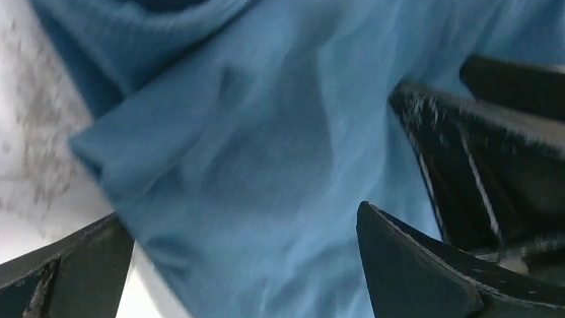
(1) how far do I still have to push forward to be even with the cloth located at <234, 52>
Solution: Roughly 0.025 m ahead of the tips.
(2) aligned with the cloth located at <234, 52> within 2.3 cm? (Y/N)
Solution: N
